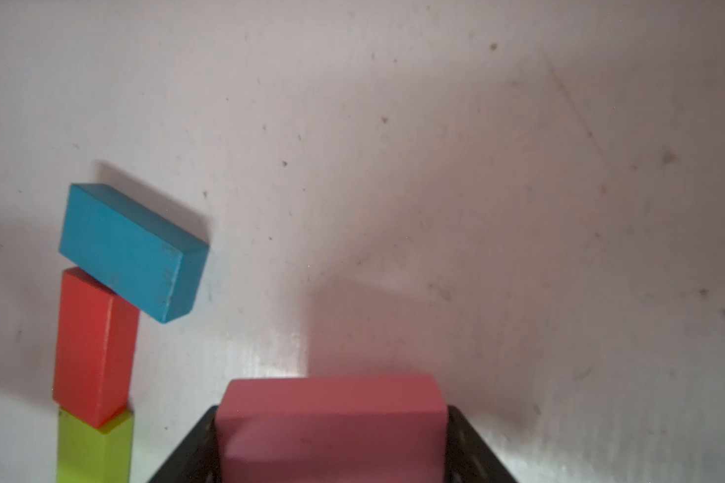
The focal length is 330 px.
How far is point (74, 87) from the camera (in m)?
0.137
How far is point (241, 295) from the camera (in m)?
0.127
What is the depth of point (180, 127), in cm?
12.4
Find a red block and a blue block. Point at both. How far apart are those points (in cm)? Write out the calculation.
Red block: at (320, 440), depth ≈ 8.2 cm
Blue block: at (143, 256), depth ≈ 12.2 cm
Offset in the image plane ≈ 7.9 cm
Depth offset = 12.2 - 8.2 = 4.0 cm
Straight-line distance = √(offset in the image plane² + depth offset²) = √(7.9² + 4.0²) = 8.9 cm
